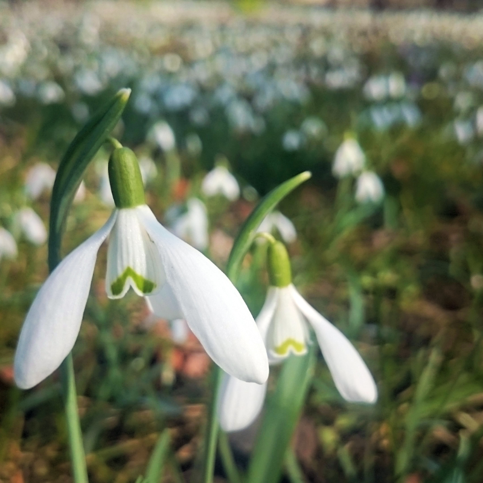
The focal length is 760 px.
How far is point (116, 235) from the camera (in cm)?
9.4
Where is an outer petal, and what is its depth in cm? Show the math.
Location: (210, 305)
Opposite edges: (142, 206), (262, 381)
Apparent span = sqrt((262 - 142)^2 + (381 - 206)^2) = 212 px
Actual span: about 2.4 cm
Depth = focal length * actual span / apparent span = 760 * 2.4 / 212 = 8.6 cm
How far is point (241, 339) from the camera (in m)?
0.084
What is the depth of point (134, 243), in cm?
9.4
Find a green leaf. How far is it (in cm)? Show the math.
Location: (78, 166)
Opposite edges: (49, 266), (121, 89)
Apparent span = sqrt((121 - 49)^2 + (266 - 89)^2) = 191 px
Actual span: about 2.3 cm
Depth = focal length * actual span / apparent span = 760 * 2.3 / 191 = 9.2 cm
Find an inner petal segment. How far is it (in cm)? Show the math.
Location: (132, 258)
Opposite edges: (125, 208), (138, 294)
Apparent span = sqrt((138 - 125)^2 + (294 - 208)^2) = 87 px
Actual span: about 1.1 cm
Depth = focal length * actual span / apparent span = 760 * 1.1 / 87 = 9.6 cm
